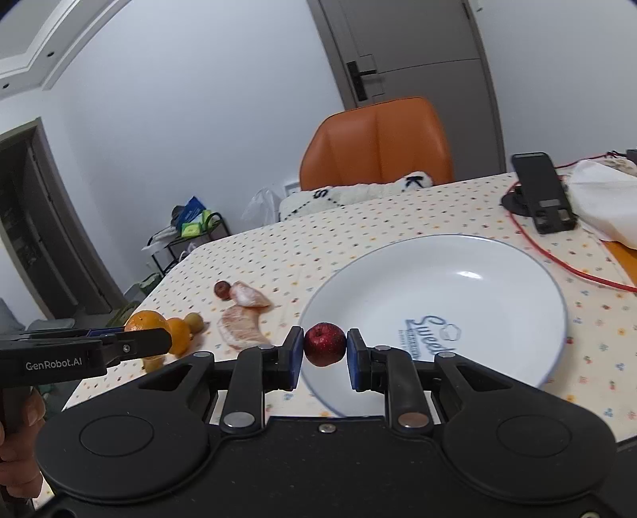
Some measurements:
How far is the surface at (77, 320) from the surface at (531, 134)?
440.2 centimeters

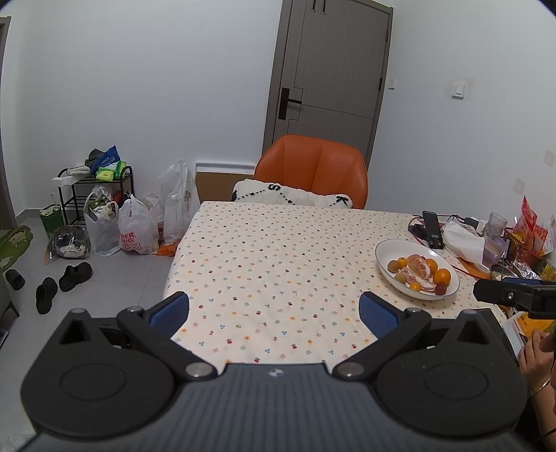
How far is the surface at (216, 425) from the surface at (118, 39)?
220.3 centimeters

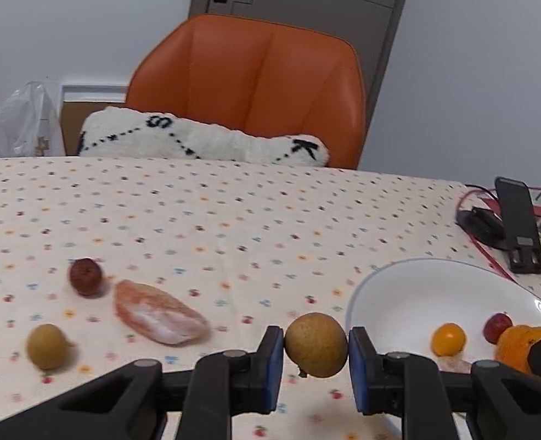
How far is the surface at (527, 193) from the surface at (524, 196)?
1.0 centimeters

